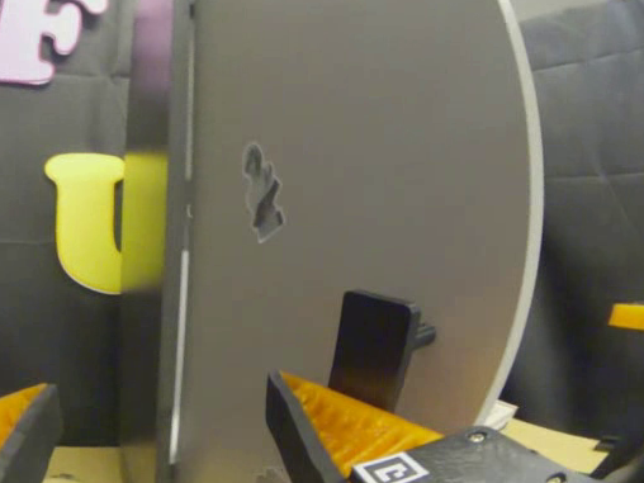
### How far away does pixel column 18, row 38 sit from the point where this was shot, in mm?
Its depth is about 565 millimeters.

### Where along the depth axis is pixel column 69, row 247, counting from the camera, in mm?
Around 675 millimeters.

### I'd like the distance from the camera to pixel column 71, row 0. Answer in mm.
I'd say 634 millimeters.

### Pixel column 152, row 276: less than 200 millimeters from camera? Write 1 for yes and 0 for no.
0

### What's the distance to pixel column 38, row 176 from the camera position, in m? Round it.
The depth is 0.63 meters.

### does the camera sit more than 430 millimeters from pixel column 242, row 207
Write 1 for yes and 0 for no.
0

